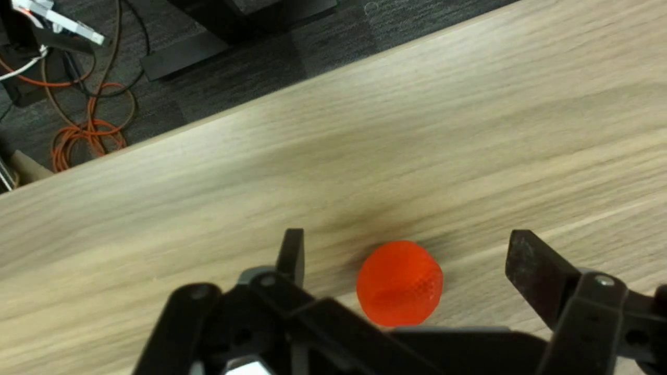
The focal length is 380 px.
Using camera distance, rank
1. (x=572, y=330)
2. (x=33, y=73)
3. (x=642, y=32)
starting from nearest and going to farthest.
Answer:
(x=572, y=330)
(x=642, y=32)
(x=33, y=73)

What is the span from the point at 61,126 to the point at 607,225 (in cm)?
149.1

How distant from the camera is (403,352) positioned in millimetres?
77

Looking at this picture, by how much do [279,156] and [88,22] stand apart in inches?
52.08

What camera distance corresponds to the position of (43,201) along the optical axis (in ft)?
0.688

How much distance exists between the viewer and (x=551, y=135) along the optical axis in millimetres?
214

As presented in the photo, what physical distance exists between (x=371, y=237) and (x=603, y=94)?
151 millimetres

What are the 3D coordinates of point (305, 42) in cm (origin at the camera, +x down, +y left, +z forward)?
(-46.8, 9.5, 121.4)

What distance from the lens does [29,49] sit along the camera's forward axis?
114.9 centimetres

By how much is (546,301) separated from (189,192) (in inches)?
6.99

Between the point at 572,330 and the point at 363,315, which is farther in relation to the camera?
the point at 363,315

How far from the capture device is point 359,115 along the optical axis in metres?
0.208

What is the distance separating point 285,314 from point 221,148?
0.441ft

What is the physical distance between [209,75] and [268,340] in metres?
1.249

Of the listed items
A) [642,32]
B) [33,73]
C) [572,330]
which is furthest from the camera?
[33,73]

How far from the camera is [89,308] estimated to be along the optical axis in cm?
22.3

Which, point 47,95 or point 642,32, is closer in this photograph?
point 642,32

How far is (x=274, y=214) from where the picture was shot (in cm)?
21.7

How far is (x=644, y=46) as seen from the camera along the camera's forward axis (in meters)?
0.206

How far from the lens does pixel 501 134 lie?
0.213 metres

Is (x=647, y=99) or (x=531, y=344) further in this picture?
(x=647, y=99)

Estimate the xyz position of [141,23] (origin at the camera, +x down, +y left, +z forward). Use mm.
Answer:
(-520, 606, 1194)

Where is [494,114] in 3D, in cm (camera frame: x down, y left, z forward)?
(-4.1, -8.7, 21.1)
